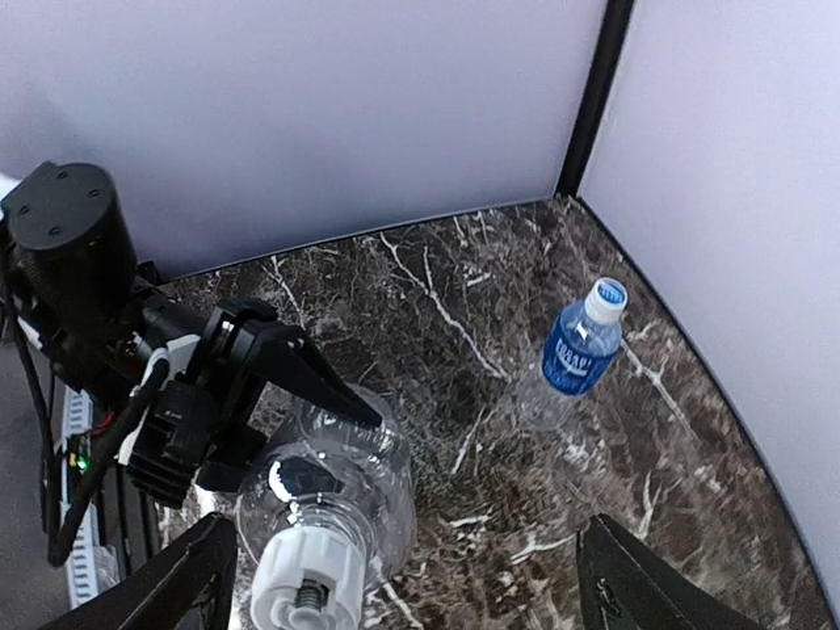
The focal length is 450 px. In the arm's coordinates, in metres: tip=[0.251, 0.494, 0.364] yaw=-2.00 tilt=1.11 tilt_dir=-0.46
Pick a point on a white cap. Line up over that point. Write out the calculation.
White cap: at (605, 302)
Spot straight below the gripper: (388, 597)
Gap right in the picture ≈ 0.162 m
Gap up in the picture ≈ 0.191 m
Picture right, in the arm's axes = (cos(yaw), sin(yaw)) = (cos(-2.00), sin(-2.00)) = (-0.416, -0.909)
Picture up, in the arm's axes = (-sin(yaw), cos(yaw)) = (0.909, -0.416)
Move = gap right · picture right + gap up · picture up = 0.162 · (-0.416, -0.909) + 0.191 · (0.909, -0.416) = (0.106, -0.227) m
New position = tip + move = (0.251, 0.494) + (0.106, -0.227) = (0.357, 0.267) m
Distance to move = √(0.106² + (-0.227)²) = 0.251 m
Lined up already (within 0.02 m)? 0.251 ≥ 0.02, so no
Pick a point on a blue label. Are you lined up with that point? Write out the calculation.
Blue label: at (572, 370)
Spot straight below the gripper: (388, 597)
Gap right in the picture ≈ 0.155 m
Gap up in the picture ≈ 0.172 m
Picture right, in the arm's axes = (cos(yaw), sin(yaw)) = (cos(-2.00), sin(-2.00)) = (-0.416, -0.909)
Picture up, in the arm's axes = (-sin(yaw), cos(yaw)) = (0.909, -0.416)
Move = gap right · picture right + gap up · picture up = 0.155 · (-0.416, -0.909) + 0.172 · (0.909, -0.416) = (0.092, -0.212) m
New position = tip + move = (0.251, 0.494) + (0.092, -0.212) = (0.343, 0.282) m
Distance to move = √(0.092² + (-0.212)²) = 0.231 m
Lined up (within 0.02 m)? 0.231 ≥ 0.02, so no
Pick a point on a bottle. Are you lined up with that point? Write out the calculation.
Bottle: at (584, 340)
Spot straight below the gripper: (388, 597)
Gap right in the picture ≈ 0.158 m
Gap up in the picture ≈ 0.184 m
Picture right, in the arm's axes = (cos(yaw), sin(yaw)) = (cos(-2.00), sin(-2.00)) = (-0.416, -0.909)
Picture up, in the arm's axes = (-sin(yaw), cos(yaw)) = (0.909, -0.416)
Move = gap right · picture right + gap up · picture up = 0.158 · (-0.416, -0.909) + 0.184 · (0.909, -0.416) = (0.102, -0.220) m
New position = tip + move = (0.251, 0.494) + (0.102, -0.220) = (0.353, 0.274) m
Distance to move = √(0.102² + (-0.220)²) = 0.242 m
Lined up (within 0.02 m)? 0.242 ≥ 0.02, so no
